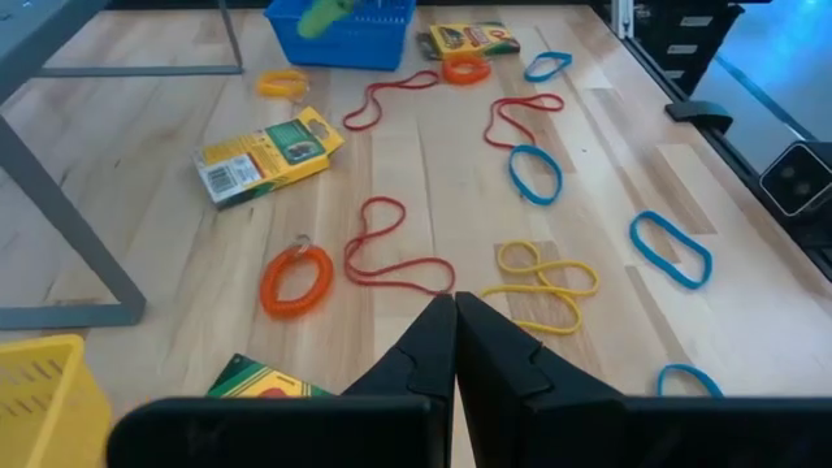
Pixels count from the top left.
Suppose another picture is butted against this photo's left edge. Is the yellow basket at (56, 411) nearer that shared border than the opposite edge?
yes

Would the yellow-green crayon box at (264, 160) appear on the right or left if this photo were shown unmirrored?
left

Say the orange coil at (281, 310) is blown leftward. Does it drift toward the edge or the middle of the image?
the edge

